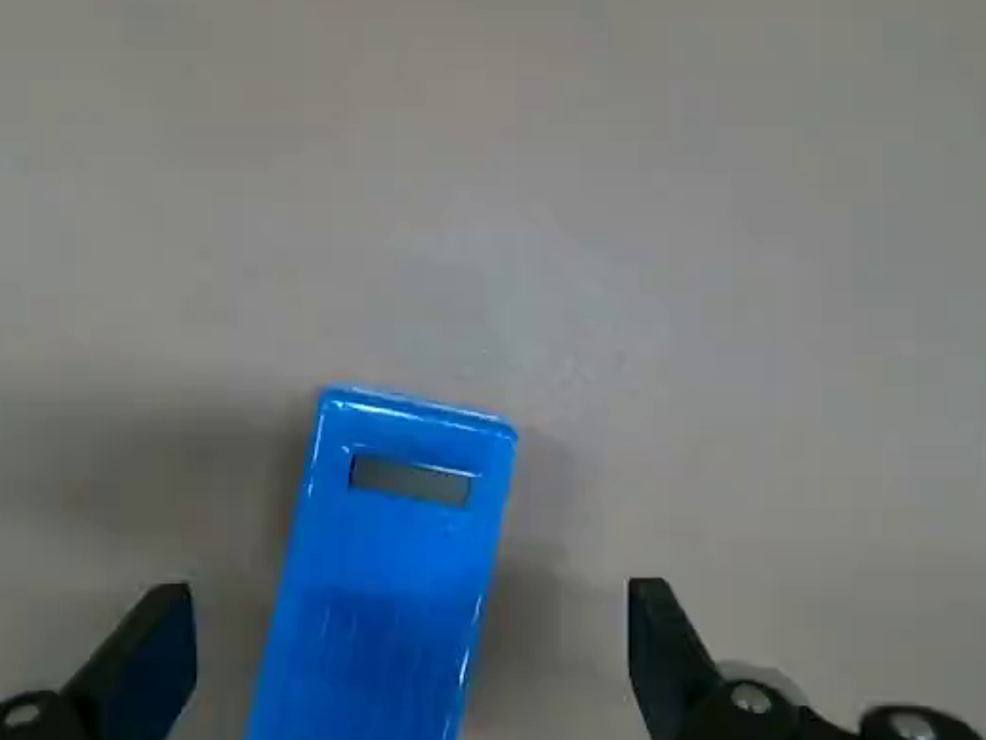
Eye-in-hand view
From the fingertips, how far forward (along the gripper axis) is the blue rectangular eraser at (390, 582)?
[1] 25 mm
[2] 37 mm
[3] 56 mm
1
